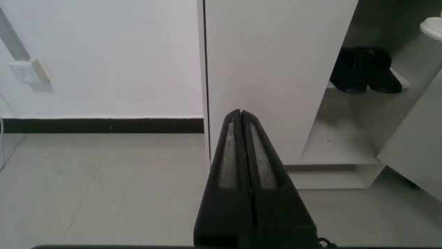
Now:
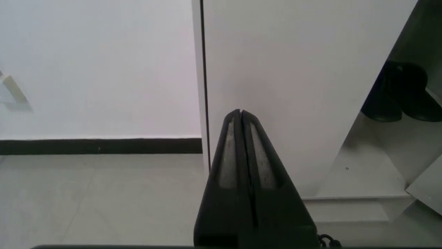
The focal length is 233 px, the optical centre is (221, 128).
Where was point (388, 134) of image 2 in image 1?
[365, 112]
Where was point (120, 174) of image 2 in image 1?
[129, 149]
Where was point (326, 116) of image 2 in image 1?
[302, 83]
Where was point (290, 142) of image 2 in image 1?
[275, 107]
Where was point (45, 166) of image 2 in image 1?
[62, 143]
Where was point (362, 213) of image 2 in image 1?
[342, 181]
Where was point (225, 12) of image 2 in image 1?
out of view
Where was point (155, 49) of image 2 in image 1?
[164, 35]
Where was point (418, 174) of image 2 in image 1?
[386, 142]
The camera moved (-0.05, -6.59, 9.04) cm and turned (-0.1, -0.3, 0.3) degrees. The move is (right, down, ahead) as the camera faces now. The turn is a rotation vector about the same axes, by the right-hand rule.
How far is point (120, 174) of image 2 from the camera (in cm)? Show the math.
In image 1: (129, 149)
Lens distortion: small
With the camera's turn undone = (129, 149) rotated by (0.1, 0.3, -0.3) degrees = (131, 149)
Parallax in y = 149 - 174 = -25 px
Pixels from centre = 149 - 128 = 21 px
Depth = (focal length * move down - pixels from centre * move ahead) / parallax = (233 * (-6.59) - 21 * 9.04) / (-25) = (-1535.47 - 189.84) / (-25) = -1725.31 / (-25) = 69.0 cm
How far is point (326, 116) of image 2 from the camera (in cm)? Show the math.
In image 1: (302, 83)
Lens distortion: small
With the camera's turn undone = (302, 83) rotated by (0.1, 0.3, -0.3) degrees = (303, 82)
Parallax in y = 82 - 116 = -34 px
Pixels from centre = 82 - 128 = -46 px
Depth = (focal length * move down - pixels from centre * move ahead) / parallax = (233 * (-6.59) - (-46) * 9.04) / (-34) = (-1535.47 - (-415.84)) / (-34) = -1119.63 / (-34) = 32.9 cm
